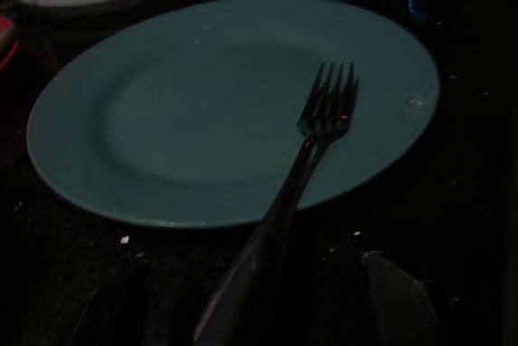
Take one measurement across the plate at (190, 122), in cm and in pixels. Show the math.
True size: about 19.4 cm
Edges: (34, 164), (431, 58)
Size in the image = sqrt((431 - 34)^2 + (164 - 58)^2) = 411 px
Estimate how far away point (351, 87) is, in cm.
17.9
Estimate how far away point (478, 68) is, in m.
0.198
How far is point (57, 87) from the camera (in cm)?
21.3
